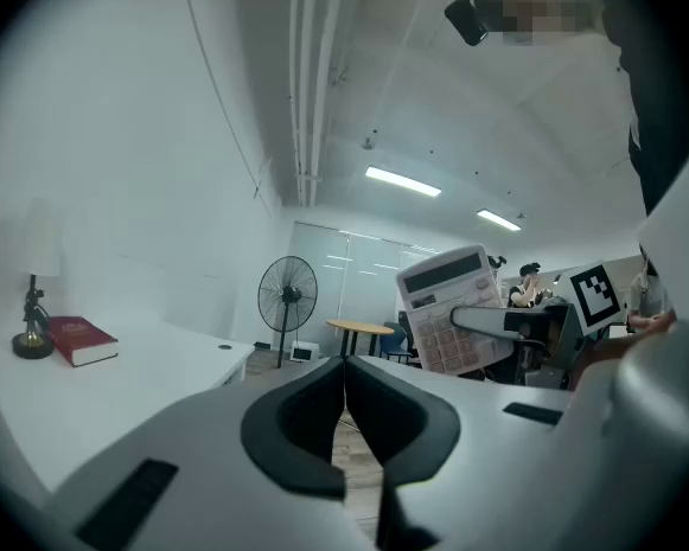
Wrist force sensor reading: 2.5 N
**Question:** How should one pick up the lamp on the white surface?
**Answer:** Grip its stem gently, keeping it upright.

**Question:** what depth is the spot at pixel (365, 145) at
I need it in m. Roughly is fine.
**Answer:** The spot at pixel (365, 145) sits about 1.7 m away.

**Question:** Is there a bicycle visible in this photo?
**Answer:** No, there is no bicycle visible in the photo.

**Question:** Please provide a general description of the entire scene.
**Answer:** The photo shows a bright indoor room with white walls, ceiling lights and a glass partition, viewed from above a pair of dark gripper jaws. A lamp and a red book rest on a white surface at the left, while a standing fan and a round wooden table appear farther back. A calculator is held up at the right by another gripper-like device, near a black-and-white square marker, and several people are partly visible.

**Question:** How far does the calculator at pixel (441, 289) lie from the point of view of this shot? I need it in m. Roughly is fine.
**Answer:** It's 0.2 m away.

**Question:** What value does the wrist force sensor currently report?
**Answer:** The wrist force sensor reports 2.5 N.

